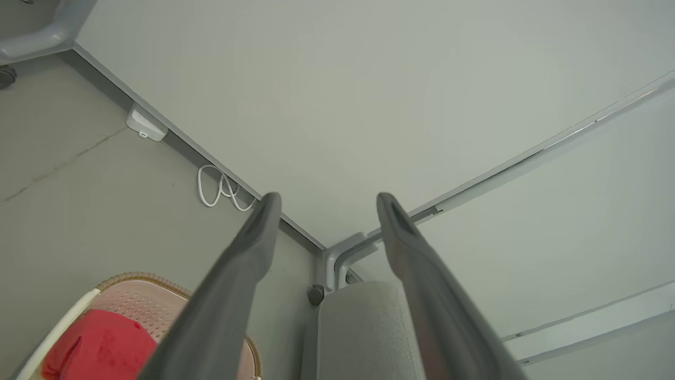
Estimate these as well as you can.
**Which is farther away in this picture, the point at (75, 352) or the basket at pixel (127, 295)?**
basket at pixel (127, 295)

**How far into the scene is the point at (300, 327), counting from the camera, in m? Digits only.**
0.770

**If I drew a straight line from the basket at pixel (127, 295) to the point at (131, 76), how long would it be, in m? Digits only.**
0.510

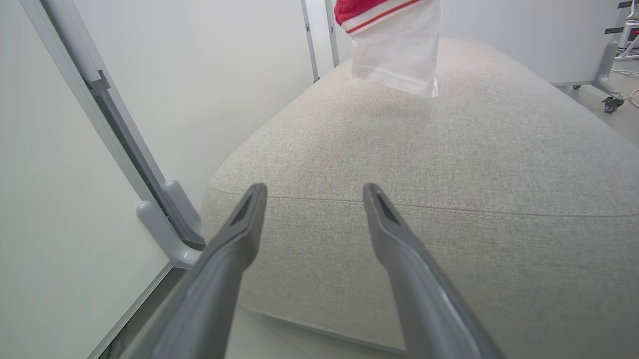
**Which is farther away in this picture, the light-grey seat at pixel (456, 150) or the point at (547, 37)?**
point at (547, 37)

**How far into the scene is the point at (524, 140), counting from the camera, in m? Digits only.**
0.250

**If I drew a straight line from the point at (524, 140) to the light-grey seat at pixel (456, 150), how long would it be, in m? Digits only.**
0.069

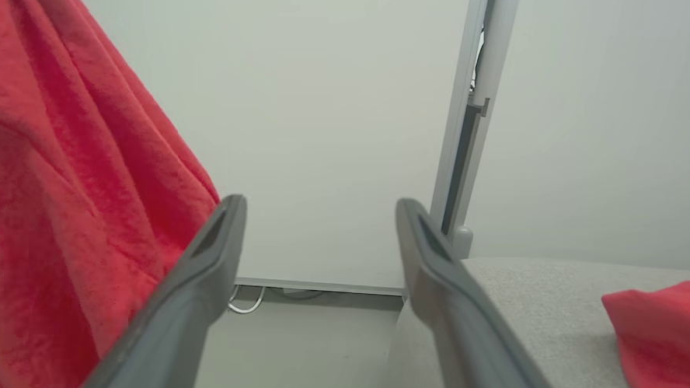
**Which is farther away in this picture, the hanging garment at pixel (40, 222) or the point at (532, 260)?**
point at (532, 260)

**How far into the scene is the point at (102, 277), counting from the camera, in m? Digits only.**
0.147

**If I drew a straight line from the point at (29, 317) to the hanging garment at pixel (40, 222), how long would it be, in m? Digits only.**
0.042

